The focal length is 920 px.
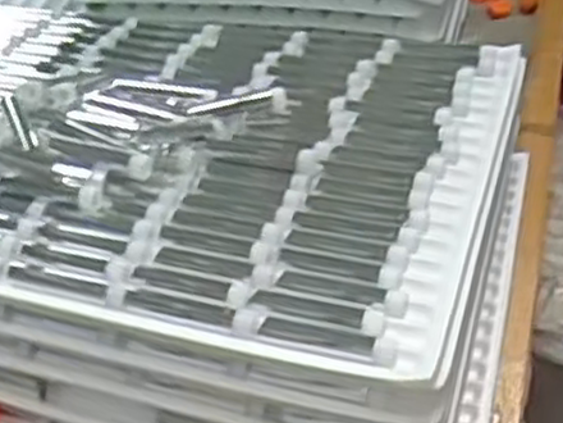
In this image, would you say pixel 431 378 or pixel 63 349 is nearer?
pixel 431 378

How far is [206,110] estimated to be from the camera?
0.563 meters

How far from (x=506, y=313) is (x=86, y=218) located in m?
0.262

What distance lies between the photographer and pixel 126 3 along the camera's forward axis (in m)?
0.813

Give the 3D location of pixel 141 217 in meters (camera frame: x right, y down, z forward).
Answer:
(-0.076, 0.003, 0.493)

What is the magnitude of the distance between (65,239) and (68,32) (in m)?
0.260

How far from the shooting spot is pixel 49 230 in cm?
48.5

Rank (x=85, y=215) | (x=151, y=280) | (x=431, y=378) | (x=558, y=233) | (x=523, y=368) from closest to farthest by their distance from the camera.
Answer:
(x=431, y=378), (x=151, y=280), (x=85, y=215), (x=523, y=368), (x=558, y=233)

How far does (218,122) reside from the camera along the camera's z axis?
557mm

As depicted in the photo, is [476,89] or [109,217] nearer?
[109,217]

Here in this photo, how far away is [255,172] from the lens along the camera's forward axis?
1.746 feet

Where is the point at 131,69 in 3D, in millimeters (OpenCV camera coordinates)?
(-106, -100, 643)

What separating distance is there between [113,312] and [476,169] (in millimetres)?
234

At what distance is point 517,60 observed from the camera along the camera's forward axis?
0.637 meters

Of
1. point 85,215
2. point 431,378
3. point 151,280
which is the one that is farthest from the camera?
point 85,215

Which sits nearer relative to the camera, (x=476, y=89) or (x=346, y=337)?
(x=346, y=337)

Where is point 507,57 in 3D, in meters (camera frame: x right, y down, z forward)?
(0.147, -0.101, 0.633)

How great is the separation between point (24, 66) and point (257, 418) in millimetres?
323

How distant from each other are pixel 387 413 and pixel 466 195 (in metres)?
0.153

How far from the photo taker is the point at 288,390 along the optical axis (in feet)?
1.420

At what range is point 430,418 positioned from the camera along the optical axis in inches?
16.20

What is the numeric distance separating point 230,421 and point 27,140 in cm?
20.2

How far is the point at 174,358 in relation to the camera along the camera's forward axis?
44.4 centimetres
